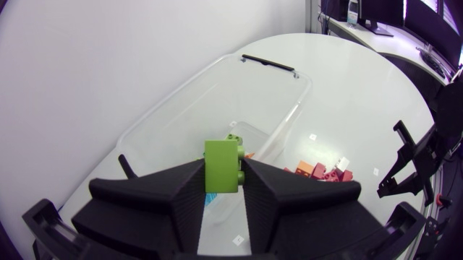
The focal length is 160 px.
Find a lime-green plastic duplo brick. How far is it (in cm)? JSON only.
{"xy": [220, 160], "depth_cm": 9.6}
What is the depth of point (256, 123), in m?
0.414
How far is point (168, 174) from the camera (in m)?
0.063
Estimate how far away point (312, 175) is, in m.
0.268
